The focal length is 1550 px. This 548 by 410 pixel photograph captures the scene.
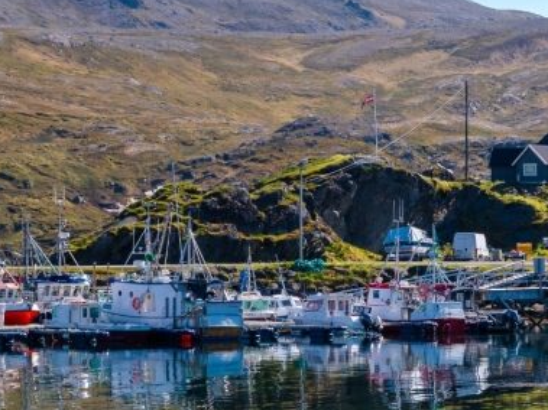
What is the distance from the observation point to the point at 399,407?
5489 cm

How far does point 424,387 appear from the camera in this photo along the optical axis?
206 feet

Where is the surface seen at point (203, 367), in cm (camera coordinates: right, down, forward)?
(-348, 795, 7591)

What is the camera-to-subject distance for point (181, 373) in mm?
72268

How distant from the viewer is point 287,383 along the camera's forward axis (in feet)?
216

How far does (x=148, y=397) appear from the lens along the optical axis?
197ft

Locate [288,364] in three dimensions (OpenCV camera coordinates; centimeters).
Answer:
(68, 790, 7717)

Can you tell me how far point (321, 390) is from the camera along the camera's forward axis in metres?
62.0

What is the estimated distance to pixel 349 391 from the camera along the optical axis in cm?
6163

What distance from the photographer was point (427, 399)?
57.7 metres

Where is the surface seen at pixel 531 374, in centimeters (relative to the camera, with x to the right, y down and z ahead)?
(1103, 730, 6802)

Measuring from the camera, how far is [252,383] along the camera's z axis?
66.2m
